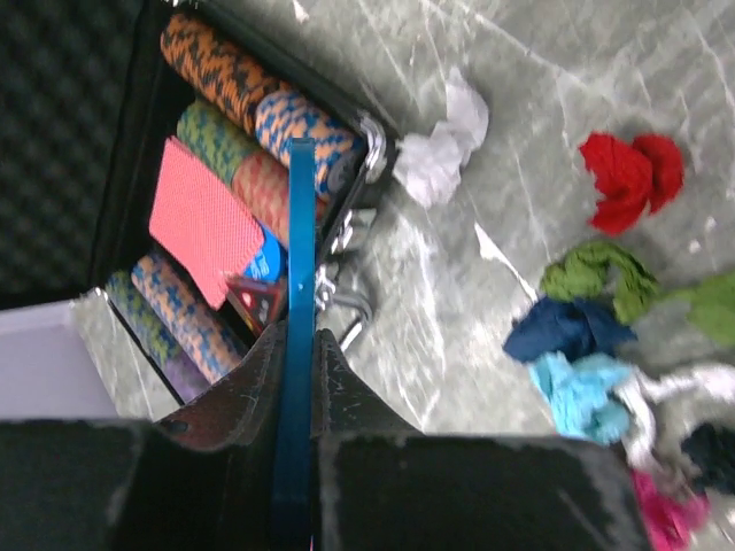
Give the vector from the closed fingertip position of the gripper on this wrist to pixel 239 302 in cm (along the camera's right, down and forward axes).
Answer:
(-7.7, 0.2, 21.5)

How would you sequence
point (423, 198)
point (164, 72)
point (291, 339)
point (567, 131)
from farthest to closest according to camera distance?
point (164, 72) > point (423, 198) > point (567, 131) > point (291, 339)

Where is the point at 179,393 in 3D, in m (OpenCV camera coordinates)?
(-0.158, 0.099, 0.403)

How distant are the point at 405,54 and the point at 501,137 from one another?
0.075 m

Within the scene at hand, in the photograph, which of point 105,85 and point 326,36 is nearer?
point 326,36

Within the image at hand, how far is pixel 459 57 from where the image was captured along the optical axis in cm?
26.5

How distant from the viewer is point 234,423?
0.076 metres

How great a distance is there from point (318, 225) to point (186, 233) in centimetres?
15.0

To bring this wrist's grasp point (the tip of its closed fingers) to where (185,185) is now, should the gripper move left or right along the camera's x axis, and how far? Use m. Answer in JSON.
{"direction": "left", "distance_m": 0.124}

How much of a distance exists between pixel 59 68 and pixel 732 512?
461mm

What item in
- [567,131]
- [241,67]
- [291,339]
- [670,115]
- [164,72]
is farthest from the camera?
[164,72]

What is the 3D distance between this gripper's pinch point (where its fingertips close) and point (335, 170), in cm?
14.7

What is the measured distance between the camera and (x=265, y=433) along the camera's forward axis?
0.074 meters

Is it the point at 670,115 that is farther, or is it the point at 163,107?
the point at 163,107

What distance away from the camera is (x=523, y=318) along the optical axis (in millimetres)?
265

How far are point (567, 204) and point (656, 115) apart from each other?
51mm

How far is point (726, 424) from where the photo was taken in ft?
0.740

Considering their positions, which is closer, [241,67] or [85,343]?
[241,67]

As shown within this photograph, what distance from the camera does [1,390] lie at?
1.809 feet

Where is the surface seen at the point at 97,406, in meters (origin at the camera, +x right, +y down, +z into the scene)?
(-0.348, 0.169, 0.606)

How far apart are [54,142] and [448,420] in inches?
13.77

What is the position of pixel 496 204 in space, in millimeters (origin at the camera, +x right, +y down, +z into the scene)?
(67, -37, 268)

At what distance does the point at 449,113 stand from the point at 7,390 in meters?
0.600

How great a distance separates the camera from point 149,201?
41.2 centimetres

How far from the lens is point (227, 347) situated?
0.373 metres

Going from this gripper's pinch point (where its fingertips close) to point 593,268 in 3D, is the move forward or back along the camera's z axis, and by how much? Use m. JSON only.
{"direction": "forward", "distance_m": 0.081}

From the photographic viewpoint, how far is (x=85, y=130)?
370mm
